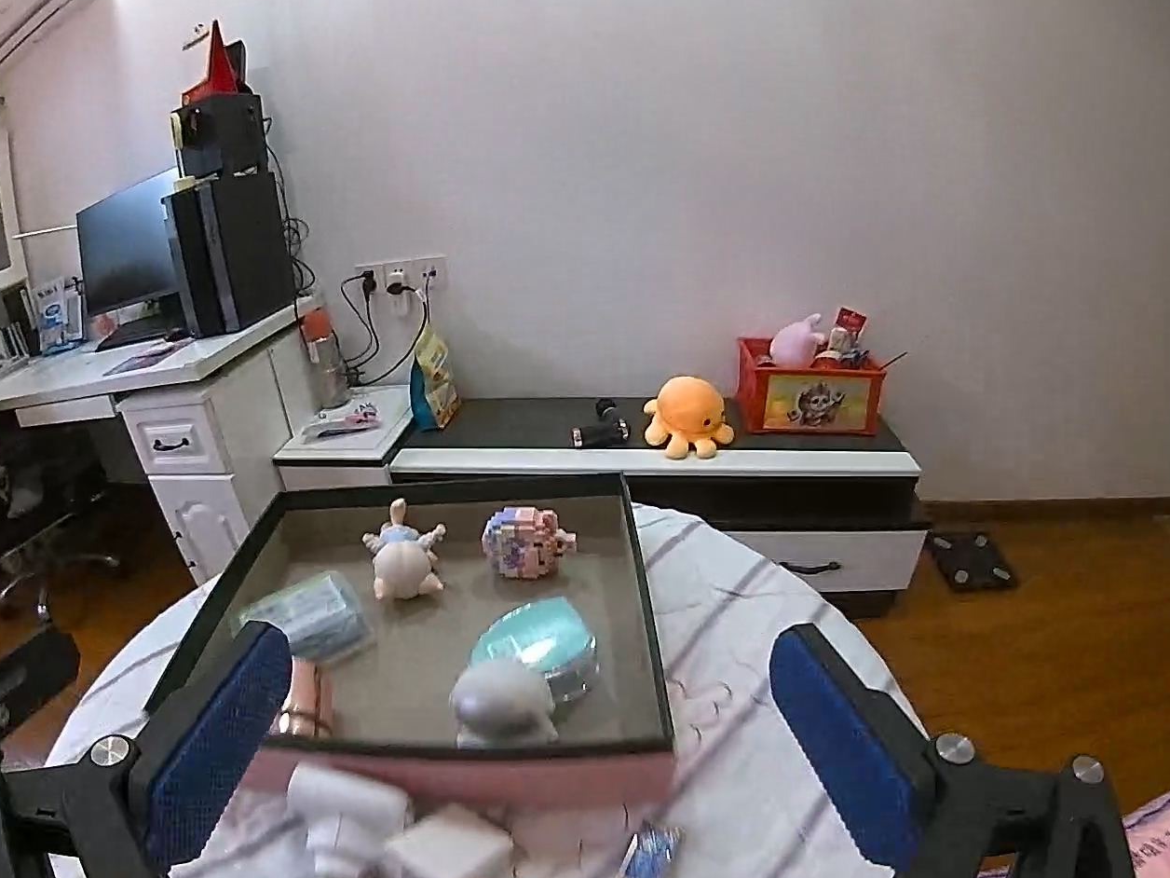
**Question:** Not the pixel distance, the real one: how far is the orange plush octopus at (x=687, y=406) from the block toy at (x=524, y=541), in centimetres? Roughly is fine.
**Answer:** 85 cm.

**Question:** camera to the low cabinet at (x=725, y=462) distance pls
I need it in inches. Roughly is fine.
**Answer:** 45 in.

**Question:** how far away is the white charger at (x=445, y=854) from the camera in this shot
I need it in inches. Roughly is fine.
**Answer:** 8 in.

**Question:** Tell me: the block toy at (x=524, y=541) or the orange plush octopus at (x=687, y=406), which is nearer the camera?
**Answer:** The block toy.

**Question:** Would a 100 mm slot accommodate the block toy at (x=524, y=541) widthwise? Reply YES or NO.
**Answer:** YES.

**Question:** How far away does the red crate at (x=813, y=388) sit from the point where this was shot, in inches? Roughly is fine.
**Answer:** 46 in.

